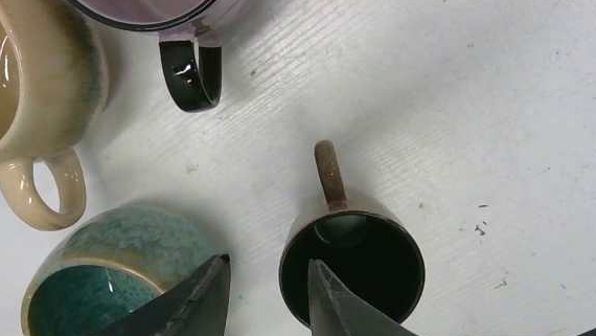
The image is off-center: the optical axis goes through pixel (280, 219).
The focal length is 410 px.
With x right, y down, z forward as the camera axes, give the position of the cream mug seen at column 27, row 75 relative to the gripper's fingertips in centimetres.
(-10.0, -7.7, 2.0)

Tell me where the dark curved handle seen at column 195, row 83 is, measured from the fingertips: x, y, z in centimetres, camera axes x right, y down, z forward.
(-3.2, -7.6, 2.8)

